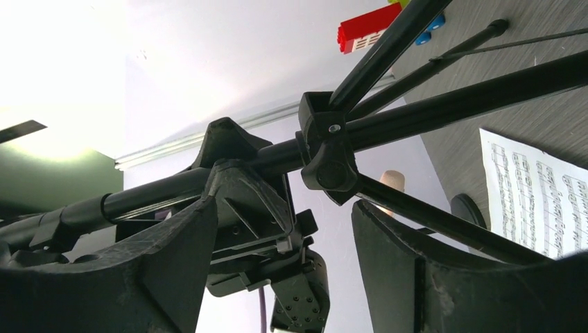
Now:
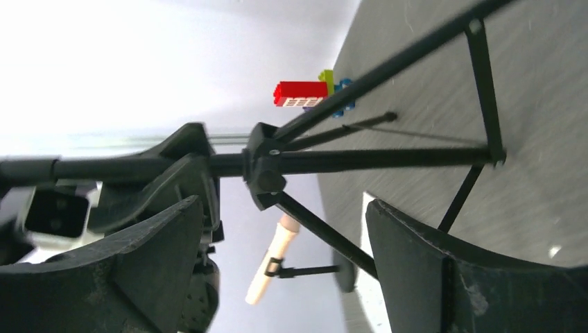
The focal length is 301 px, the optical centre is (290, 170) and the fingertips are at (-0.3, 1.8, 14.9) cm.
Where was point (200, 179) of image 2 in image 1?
[244, 185]
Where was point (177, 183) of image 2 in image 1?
[221, 195]
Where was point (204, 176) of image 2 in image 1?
[246, 181]
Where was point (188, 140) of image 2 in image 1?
[219, 143]
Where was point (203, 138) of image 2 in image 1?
[236, 135]
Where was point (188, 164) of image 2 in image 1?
[221, 173]
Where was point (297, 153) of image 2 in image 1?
[365, 120]
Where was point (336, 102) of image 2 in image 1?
[404, 30]
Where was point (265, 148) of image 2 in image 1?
[320, 126]
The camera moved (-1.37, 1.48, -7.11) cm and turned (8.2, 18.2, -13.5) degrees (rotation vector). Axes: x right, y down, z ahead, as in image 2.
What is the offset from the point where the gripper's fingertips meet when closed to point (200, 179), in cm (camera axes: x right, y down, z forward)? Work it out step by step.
In image 1: (244, 185)
Lens distortion: small
With the camera's turn undone = (244, 185) rotated by (-8.2, -18.2, 13.5) degrees = (128, 208)
Shift in x = 128 - 200 = -72 px
Pixels from centre = 128 - 290 = -162 px
Depth = (focal length · move right - pixels from centre · move ahead) / shift = (301 · (-1.37) - (-162) · (-7.11)) / (-72) = (-412.37 - 1151.82) / (-72) = -1564.19 / (-72) = 21.7 cm
Right of the camera = (x - centre x) · depth / focal length = (200 - 290) · 21.7 / 301 = -6.5 cm
Down from the camera = (y - centre y) · depth / focal length = (179 - 170) · 21.7 / 301 = 0.6 cm
From the fingertips = (right, down, depth) - fingertips = (-6.5, 0.6, 21.7) - (-0.3, 1.8, 14.9) = (-6.2, -1.2, 6.8) cm
Between the fingers? no
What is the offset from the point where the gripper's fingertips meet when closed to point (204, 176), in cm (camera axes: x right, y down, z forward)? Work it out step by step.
In image 1: (246, 181)
Lens distortion: small
With the camera's turn undone = (246, 181) rotated by (-8.2, -18.2, 13.5) degrees = (132, 204)
Shift in x = 132 - 204 = -72 px
Pixels from centre = 132 - 290 = -158 px
Depth = (focal length · move right - pixels from centre · move ahead) / shift = (301 · (-1.37) - (-158) · (-7.11)) / (-72) = (-412.37 - 1123.38) / (-72) = -1535.75 / (-72) = 21.3 cm
Right of the camera = (x - centre x) · depth / focal length = (204 - 290) · 21.3 / 301 = -6.1 cm
Down from the camera = (y - centre y) · depth / focal length = (176 - 170) · 21.3 / 301 = 0.4 cm
From the fingertips = (right, down, depth) - fingertips = (-6.1, 0.4, 21.3) - (-0.3, 1.8, 14.9) = (-5.8, -1.4, 6.4) cm
Between the fingers? no
